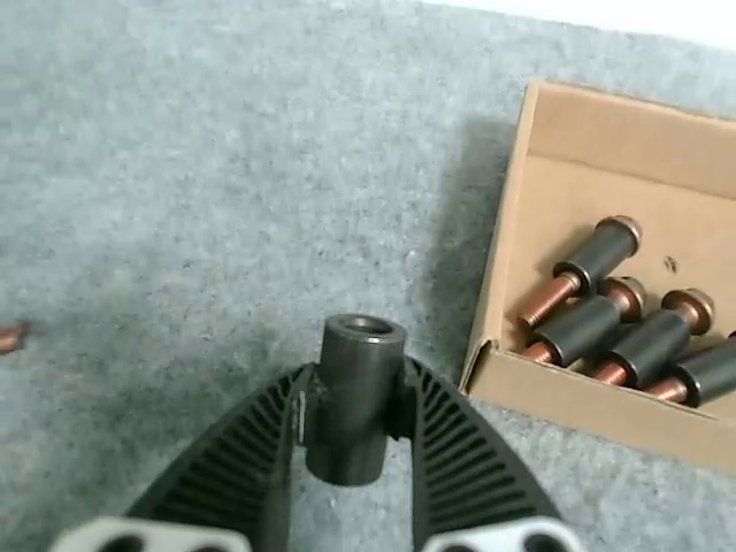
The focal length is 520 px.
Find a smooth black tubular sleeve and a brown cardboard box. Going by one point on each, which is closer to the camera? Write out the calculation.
Smooth black tubular sleeve: at (581, 328), depth ≈ 19.3 cm
Brown cardboard box: at (596, 155), depth ≈ 26.9 cm
Depths: 19.3 < 26.9
Closer to the camera: smooth black tubular sleeve
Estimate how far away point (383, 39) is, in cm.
34.0
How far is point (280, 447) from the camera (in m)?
0.098
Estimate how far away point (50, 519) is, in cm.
15.6
